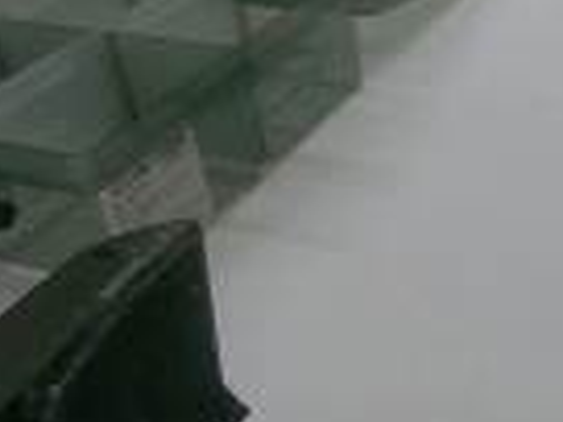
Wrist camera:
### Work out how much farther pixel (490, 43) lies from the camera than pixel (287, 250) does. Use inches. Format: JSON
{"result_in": 3.4}

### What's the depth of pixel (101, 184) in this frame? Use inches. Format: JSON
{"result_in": 8.9}

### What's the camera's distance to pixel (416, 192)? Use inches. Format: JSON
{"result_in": 10.6}

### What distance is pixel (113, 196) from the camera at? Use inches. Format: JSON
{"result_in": 9.0}

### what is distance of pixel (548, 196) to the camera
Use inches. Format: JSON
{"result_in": 9.9}

